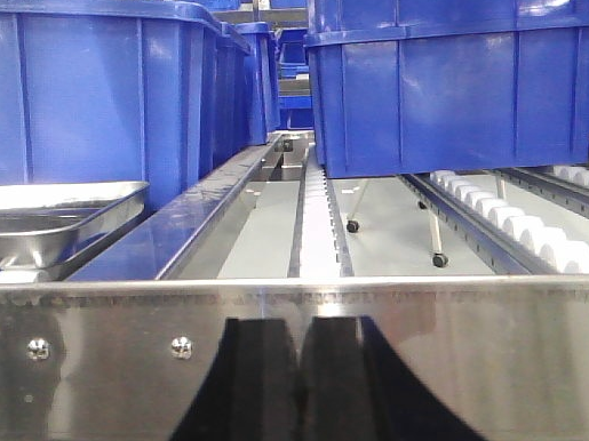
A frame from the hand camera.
Need to know the nearer one: point column 39, row 114 or point column 56, row 243.
Answer: point column 56, row 243
Estimate depth: point column 262, row 41.
Answer: approx. 1.017 m
So how far away from us is point column 106, row 154 in this picture?
Answer: approx. 0.477 m
